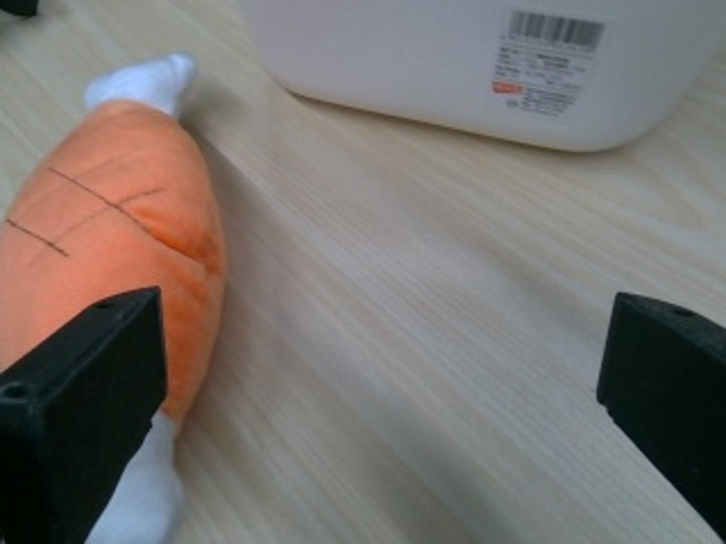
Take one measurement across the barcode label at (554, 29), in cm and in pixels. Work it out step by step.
Physical size ≈ 2.4 cm
Edge pixels: (512, 23), (599, 37)
Size in the image = √((599 − 512)² + (37 − 23)²) = 88 px
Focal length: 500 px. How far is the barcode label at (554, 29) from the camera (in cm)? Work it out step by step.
Depth = focal length × physical size ÷ size in the image = 500 × 2.4 ÷ 88 = 13.6 cm
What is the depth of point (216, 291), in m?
0.156
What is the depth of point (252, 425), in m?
0.162
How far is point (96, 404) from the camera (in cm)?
6.7
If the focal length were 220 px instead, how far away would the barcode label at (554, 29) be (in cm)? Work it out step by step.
Depth = focal length × physical size ÷ size in the image = 220 × 2.4 ÷ 88 = 6.0 cm
